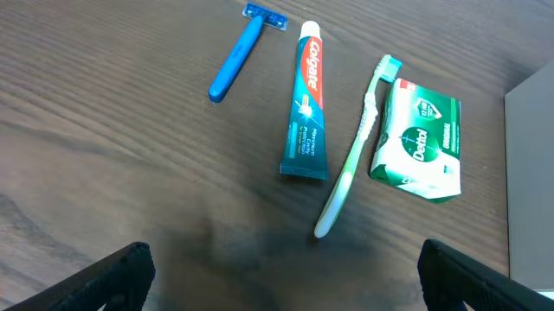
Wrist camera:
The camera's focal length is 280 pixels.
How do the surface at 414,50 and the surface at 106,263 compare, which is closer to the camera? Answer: the surface at 106,263
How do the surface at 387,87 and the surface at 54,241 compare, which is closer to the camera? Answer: the surface at 54,241
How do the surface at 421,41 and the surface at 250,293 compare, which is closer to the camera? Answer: the surface at 250,293
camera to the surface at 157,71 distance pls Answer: 22.0 centimeters
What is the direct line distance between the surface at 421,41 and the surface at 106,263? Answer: 32.9 centimeters
